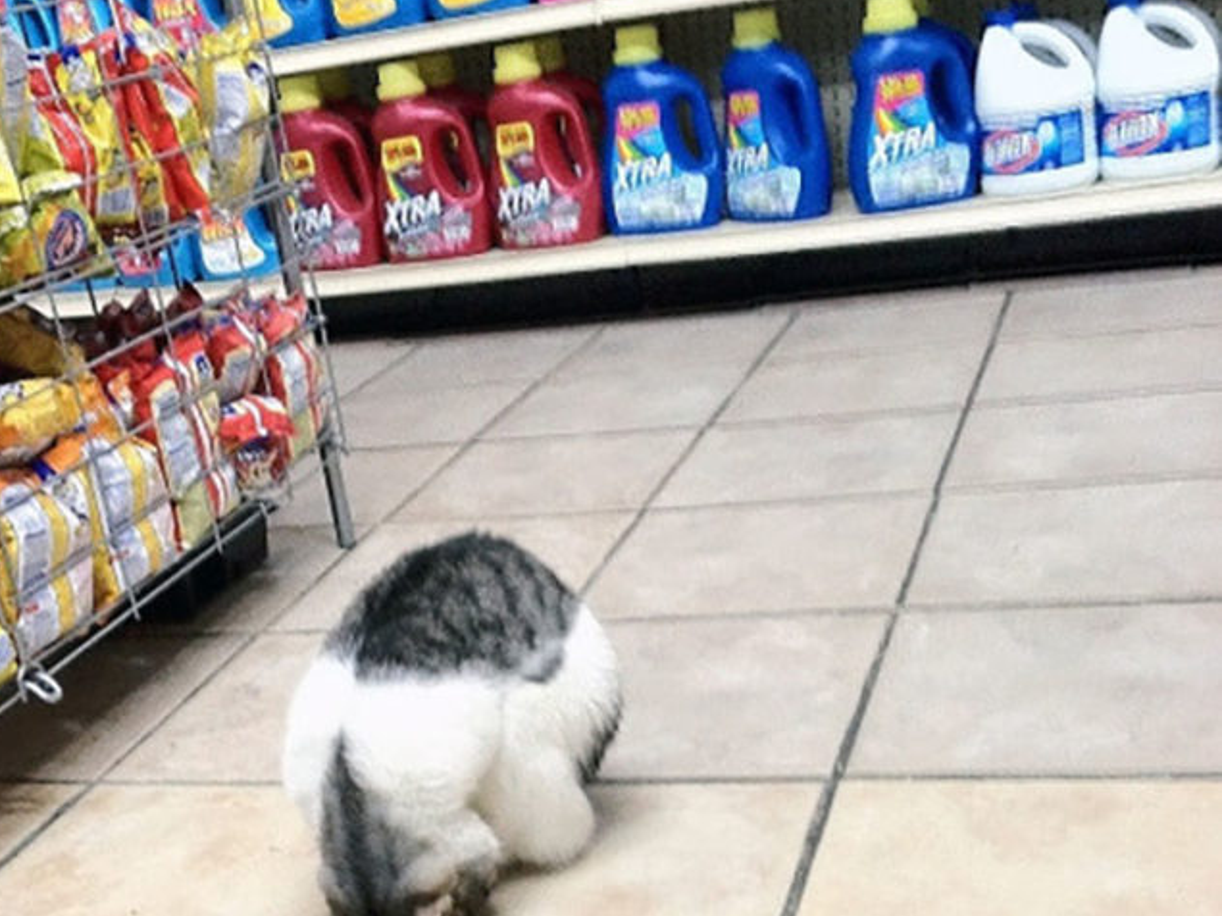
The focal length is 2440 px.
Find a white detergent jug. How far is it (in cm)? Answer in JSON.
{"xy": [1034, 108], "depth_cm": 283.8}
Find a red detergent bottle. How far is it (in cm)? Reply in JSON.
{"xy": [541, 156], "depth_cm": 304.5}
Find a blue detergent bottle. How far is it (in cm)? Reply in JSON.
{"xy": [909, 112], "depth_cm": 288.8}
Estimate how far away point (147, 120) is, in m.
2.170
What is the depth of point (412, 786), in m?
1.771
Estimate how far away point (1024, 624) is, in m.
2.048
